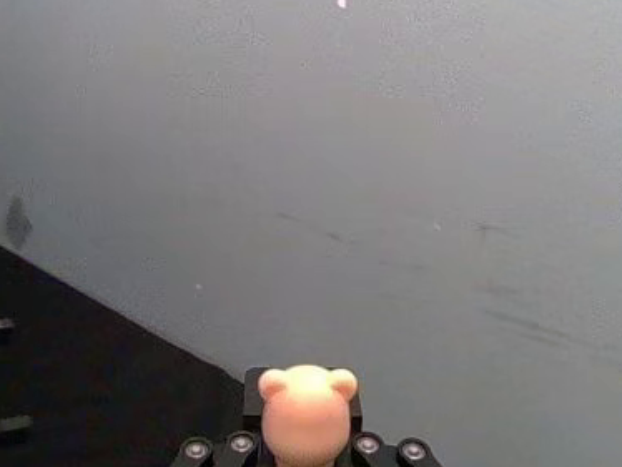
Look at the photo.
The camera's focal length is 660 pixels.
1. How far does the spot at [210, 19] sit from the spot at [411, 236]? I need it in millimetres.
Roughly 251 mm.
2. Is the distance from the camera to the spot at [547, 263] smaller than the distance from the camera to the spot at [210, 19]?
Yep
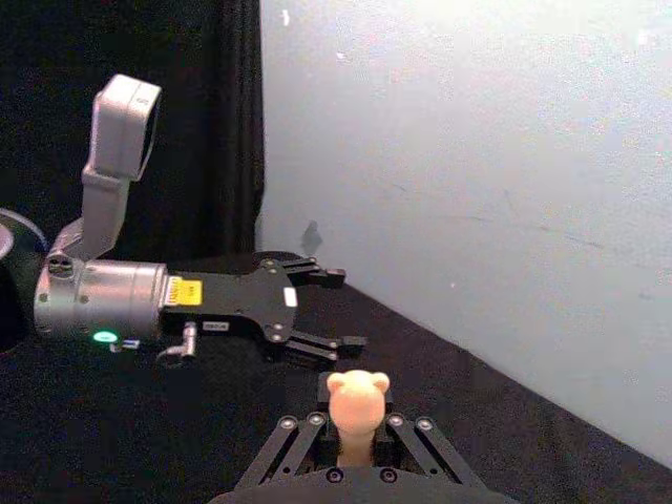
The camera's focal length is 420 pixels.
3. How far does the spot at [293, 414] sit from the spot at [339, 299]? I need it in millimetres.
Roughly 283 mm.
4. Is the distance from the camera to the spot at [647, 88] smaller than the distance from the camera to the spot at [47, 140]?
Yep
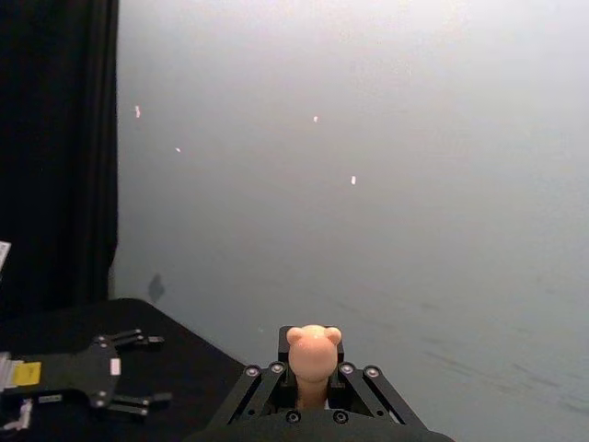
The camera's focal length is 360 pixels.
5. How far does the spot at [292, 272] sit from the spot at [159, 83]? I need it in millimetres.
Roughly 542 mm.
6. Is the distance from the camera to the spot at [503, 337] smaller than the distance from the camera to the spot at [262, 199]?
Yep
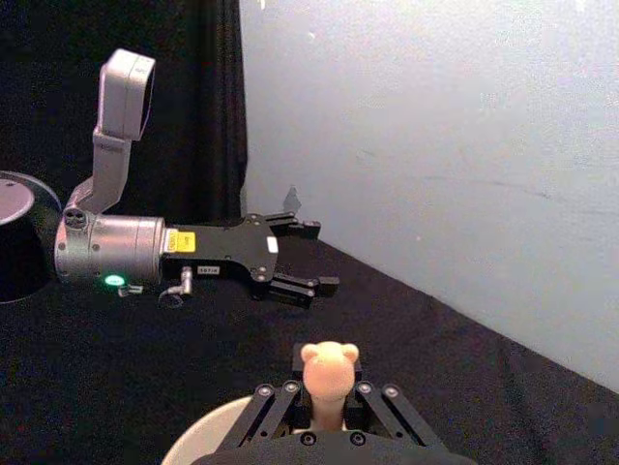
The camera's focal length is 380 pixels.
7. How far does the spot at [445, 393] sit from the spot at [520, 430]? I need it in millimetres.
Roughly 66 mm.
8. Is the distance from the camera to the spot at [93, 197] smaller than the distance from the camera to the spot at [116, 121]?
Nope
